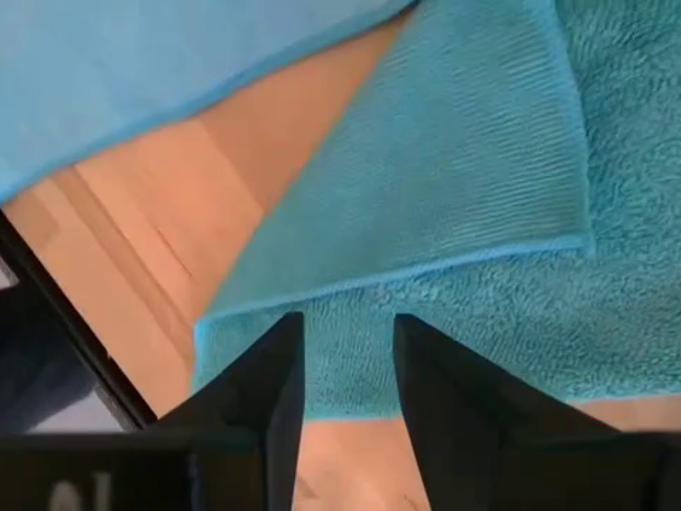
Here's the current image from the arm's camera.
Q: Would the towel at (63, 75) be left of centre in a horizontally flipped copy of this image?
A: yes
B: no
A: B
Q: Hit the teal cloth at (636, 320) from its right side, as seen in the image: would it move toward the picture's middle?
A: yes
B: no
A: A
